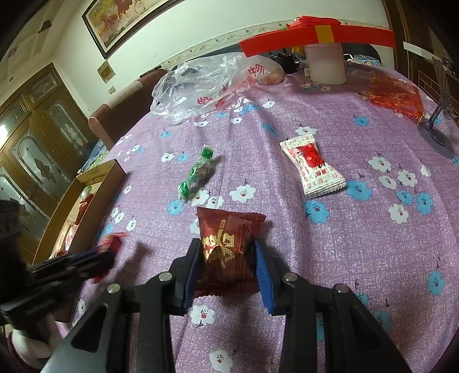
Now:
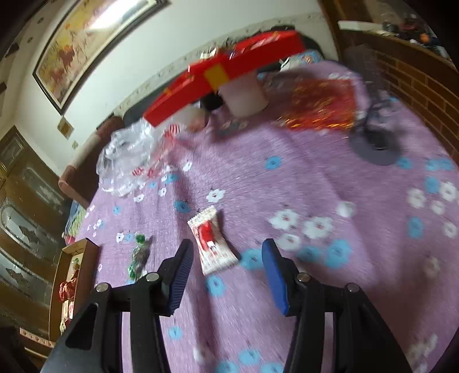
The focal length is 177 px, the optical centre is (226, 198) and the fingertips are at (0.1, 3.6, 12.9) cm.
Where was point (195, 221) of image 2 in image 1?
[289, 143]
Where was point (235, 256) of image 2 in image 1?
[344, 179]
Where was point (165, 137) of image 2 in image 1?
[250, 72]
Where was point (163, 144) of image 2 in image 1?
[245, 78]
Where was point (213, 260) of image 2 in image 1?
[320, 179]
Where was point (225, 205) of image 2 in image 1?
[319, 139]
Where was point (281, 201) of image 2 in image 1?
[375, 150]
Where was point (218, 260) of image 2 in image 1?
[326, 180]
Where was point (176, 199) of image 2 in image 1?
[264, 122]
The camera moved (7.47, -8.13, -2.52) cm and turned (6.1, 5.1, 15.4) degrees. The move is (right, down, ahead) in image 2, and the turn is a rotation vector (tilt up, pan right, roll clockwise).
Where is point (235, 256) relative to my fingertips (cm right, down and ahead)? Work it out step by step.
Same point in image 1: (344, 179)
Lens distortion: too large to triangulate
Estimated depth ≈ 16.2 cm
Right of the camera ≈ 0.8 cm
Down from the camera ≈ 5.6 cm
Offset = (right, down, depth) − fingertips = (0.8, 5.6, 16.2) − (0.1, 3.6, 12.9) = (0.7, 2.0, 3.3) cm
Between the fingers? no
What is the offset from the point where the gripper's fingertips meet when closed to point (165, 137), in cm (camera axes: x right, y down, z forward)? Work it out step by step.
Same point in image 1: (250, 72)
Lens distortion: too large to triangulate
Estimated depth ≈ 30.5 cm
Right of the camera ≈ -11.4 cm
Down from the camera ≈ -11.5 cm
Offset = (right, down, depth) − fingertips = (-11.4, -11.5, 30.5) − (0.1, 3.6, 12.9) = (-11.5, -15.1, 17.6) cm
Between the fingers? no
